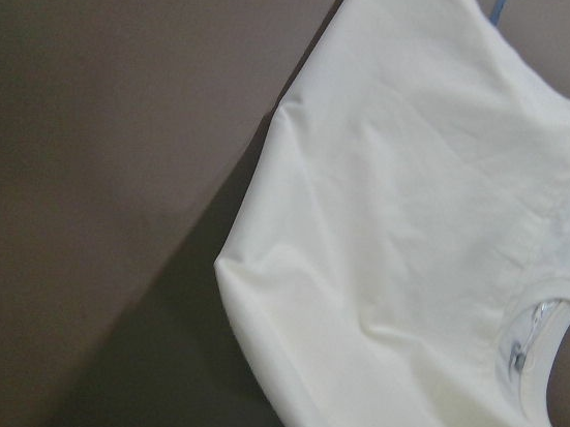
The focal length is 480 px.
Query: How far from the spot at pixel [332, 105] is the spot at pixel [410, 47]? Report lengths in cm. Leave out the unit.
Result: 9.4
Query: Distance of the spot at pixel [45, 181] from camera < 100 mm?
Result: No
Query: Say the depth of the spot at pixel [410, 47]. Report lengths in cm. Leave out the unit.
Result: 39.7
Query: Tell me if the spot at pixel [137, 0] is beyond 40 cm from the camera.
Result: No
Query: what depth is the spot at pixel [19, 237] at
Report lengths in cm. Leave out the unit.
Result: 29.0
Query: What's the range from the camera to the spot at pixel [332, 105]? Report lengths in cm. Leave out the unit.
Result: 36.4
